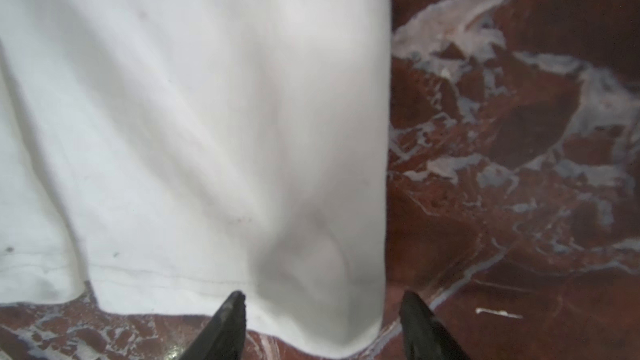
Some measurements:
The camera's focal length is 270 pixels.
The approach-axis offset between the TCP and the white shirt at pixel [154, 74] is 2.5 cm.
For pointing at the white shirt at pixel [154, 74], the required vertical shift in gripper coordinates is up.
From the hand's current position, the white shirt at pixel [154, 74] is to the left.
